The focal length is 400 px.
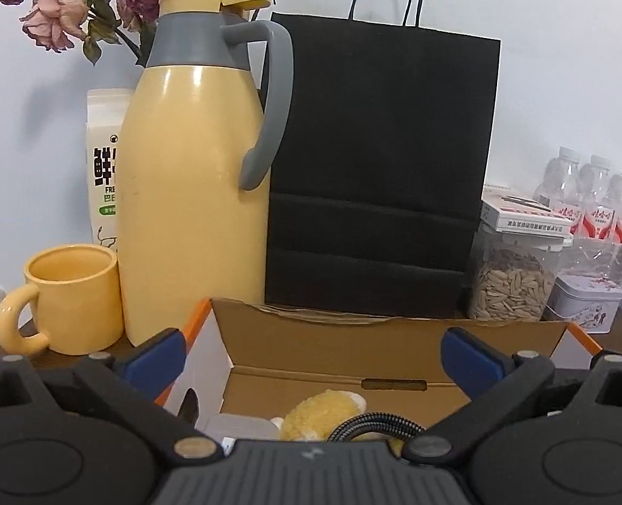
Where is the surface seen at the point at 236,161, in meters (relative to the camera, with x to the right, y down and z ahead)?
(-0.056, -0.068, 0.290)

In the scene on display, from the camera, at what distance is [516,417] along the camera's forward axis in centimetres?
7.2

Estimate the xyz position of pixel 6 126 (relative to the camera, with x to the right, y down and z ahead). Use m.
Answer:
(-0.550, -0.218, 0.539)

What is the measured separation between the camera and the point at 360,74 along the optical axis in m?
0.388

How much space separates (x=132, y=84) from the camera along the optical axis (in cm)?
50.5

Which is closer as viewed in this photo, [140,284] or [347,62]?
[140,284]

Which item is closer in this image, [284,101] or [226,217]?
[284,101]

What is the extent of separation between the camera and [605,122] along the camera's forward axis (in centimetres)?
46.1

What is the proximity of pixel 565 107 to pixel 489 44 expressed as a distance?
0.710 ft

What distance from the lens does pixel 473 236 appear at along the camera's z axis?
42.1cm

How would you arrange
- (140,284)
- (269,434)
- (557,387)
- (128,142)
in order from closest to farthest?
(557,387)
(269,434)
(128,142)
(140,284)

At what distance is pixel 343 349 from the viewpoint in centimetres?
32.1

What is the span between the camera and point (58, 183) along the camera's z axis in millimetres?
566

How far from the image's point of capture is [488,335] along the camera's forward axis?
315mm

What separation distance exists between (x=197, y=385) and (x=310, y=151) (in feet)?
0.880

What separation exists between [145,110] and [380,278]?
30.1 cm

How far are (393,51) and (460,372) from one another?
0.359 meters

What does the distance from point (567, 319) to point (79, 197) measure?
28.77 inches

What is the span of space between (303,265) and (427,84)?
0.787 ft

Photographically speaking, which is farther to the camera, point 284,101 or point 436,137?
point 436,137

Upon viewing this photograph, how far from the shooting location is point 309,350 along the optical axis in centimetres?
32.2

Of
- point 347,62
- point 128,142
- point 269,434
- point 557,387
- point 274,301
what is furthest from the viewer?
point 274,301

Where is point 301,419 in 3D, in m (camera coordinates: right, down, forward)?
(-0.006, 0.101, 0.226)
